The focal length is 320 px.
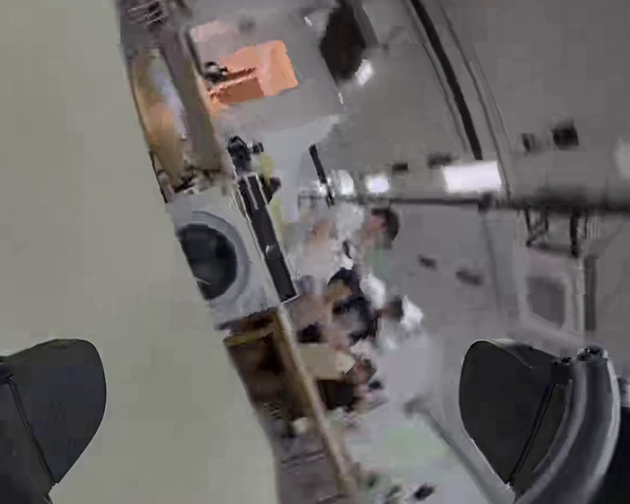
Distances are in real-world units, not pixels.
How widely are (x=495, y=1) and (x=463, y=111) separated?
7.394ft

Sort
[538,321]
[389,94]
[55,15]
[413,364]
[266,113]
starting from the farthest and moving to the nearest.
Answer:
1. [389,94]
2. [413,364]
3. [266,113]
4. [538,321]
5. [55,15]

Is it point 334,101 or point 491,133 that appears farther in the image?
point 334,101

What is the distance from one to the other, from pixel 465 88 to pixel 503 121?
0.988 meters

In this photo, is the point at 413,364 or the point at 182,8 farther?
the point at 413,364

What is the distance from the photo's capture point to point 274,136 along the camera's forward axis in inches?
246.65

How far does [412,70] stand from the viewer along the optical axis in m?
6.247

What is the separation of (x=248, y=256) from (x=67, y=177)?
1.013 metres

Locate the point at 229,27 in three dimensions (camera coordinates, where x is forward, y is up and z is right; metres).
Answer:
(4.940, 4.322, -1.619)

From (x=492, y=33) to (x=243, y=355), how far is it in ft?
18.529

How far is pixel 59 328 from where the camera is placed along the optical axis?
0.828 feet

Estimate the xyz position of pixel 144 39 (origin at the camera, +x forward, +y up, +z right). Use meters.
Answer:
(3.225, 2.829, -2.321)

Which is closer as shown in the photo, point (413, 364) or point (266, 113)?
point (266, 113)

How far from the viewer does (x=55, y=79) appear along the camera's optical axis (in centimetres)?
31.4

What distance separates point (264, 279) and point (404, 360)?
602.2 cm

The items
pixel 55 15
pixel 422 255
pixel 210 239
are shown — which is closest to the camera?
pixel 55 15

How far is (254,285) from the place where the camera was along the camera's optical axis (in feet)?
4.498

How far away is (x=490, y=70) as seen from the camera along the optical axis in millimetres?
4310

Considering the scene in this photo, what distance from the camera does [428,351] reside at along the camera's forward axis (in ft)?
21.633

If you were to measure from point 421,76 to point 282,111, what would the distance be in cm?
324.6

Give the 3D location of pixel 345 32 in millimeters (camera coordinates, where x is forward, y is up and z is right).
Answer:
(4590, 3745, 618)

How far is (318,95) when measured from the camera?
232.69 inches

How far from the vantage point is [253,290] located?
1.375m
